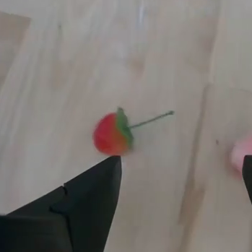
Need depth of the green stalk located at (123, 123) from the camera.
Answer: approx. 5.8 inches
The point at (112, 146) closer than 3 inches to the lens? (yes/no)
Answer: no
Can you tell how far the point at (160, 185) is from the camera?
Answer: approx. 6.0 inches
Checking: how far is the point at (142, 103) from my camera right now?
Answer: approx. 6.6 inches
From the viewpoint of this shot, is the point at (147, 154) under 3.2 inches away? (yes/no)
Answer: no
